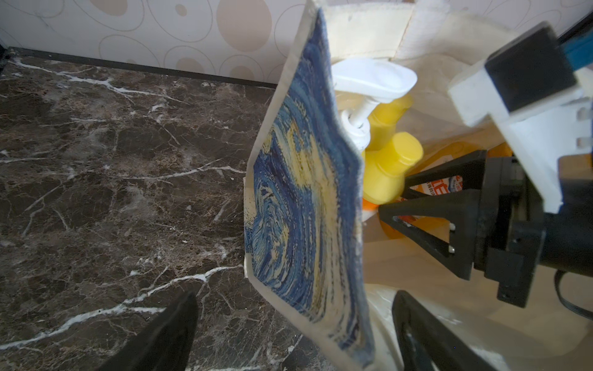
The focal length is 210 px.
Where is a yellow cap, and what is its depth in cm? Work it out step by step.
Pixel: (402, 152)
Edge pixels: (387, 143), (411, 166)
Size in pixels = √((411 - 387)² + (166 - 143)²) = 33 px
True size ≈ 2.7 cm
Depth = focal length · true size / size in pixels = 210 · 2.7 / 33 = 17.2 cm
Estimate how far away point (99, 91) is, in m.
0.370
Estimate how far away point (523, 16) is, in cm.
46.4
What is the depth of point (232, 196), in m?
0.360
